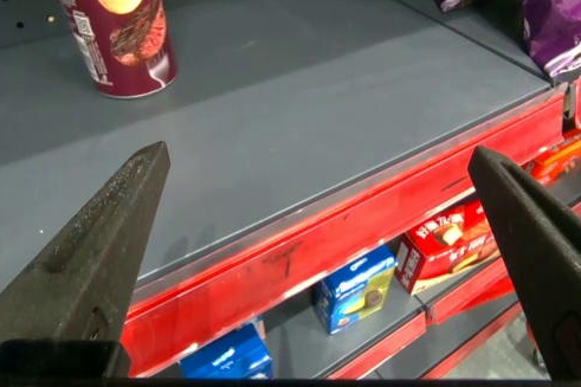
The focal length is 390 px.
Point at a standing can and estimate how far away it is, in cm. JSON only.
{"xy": [113, 20], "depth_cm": 23.5}
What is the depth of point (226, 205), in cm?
22.2
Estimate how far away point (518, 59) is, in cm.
34.5
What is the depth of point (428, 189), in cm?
25.6
